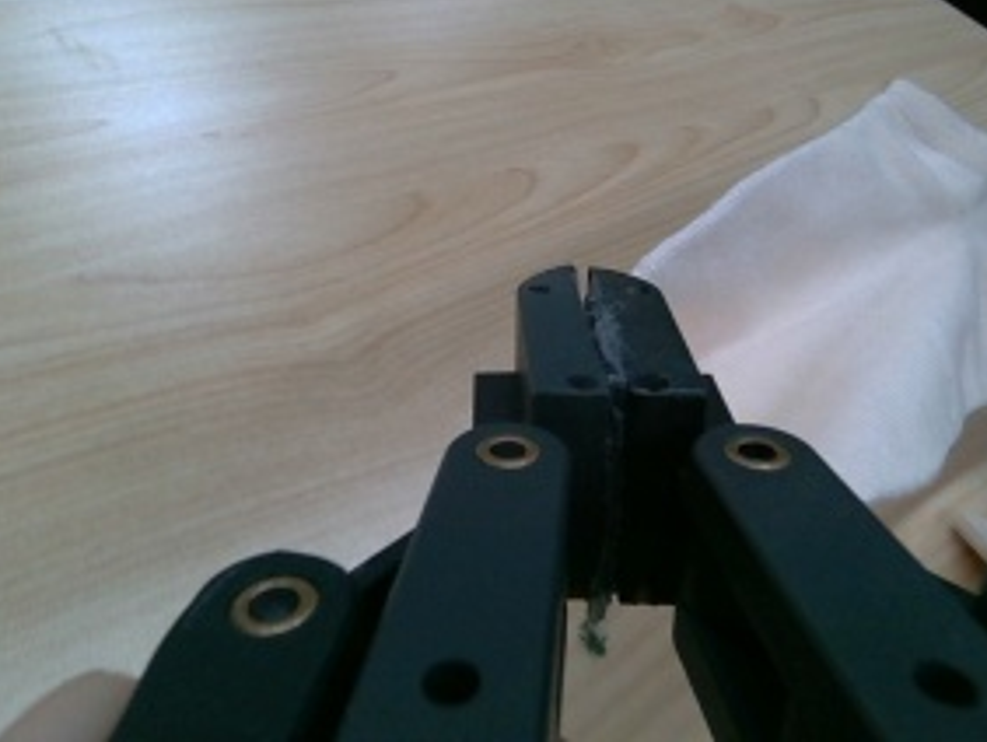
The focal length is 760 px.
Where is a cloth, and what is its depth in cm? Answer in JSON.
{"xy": [855, 281], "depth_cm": 18.6}
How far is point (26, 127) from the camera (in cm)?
21.0
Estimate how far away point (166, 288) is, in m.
0.188
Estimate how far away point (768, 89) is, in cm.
34.1
